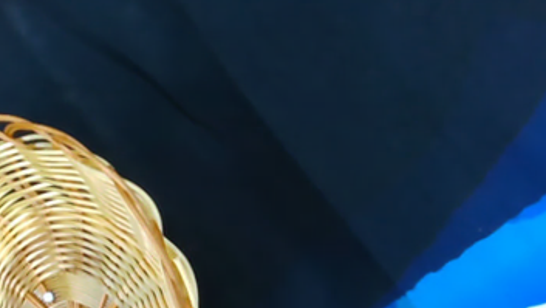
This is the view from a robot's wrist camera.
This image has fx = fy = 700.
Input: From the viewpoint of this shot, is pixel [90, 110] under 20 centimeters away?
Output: No
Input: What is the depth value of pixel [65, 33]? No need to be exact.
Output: About 35 centimeters
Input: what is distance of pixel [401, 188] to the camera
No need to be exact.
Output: About 32 centimeters
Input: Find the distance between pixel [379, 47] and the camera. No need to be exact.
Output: About 32 centimeters
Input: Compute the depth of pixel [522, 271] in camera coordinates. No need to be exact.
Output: About 31 centimeters
